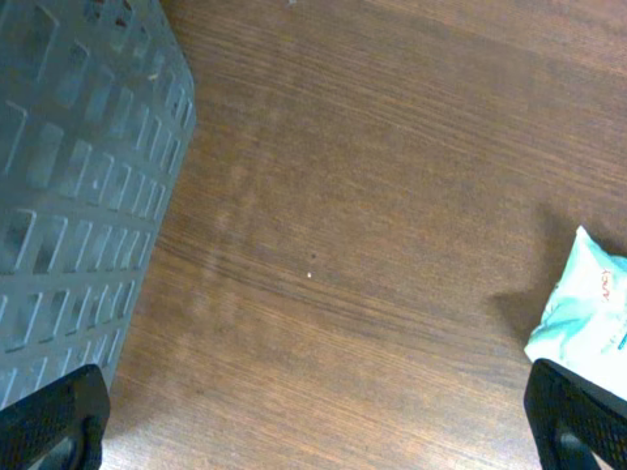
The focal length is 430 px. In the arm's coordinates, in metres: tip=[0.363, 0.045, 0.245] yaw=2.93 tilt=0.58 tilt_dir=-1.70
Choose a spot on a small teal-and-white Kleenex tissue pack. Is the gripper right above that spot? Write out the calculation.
Small teal-and-white Kleenex tissue pack: pixel (589, 334)
Spot straight below the gripper: (336, 315)
Gap right in the image ≈ 0.184 m
Gap up in the image ≈ -0.011 m
Image right, in the arm's axes = (cos(yaw), sin(yaw)) = (cos(2.93), sin(2.93)) = (-0.978, 0.210)
Image up, in the arm's axes = (-sin(yaw), cos(yaw)) = (-0.210, -0.978)
Move = gap right × image right + gap up × image up = 0.184 × (-0.978, 0.210) + (-0.011) × (-0.210, -0.978) = (-0.178, 0.049) m
New position = tip + move = (0.363, 0.045) + (-0.178, 0.049) = (0.185, 0.094) m
Distance to move = √((-0.178)² + 0.049²) = 0.185 m
Lined up (within 0.02 m)? 0.185 ≥ 0.02, so no
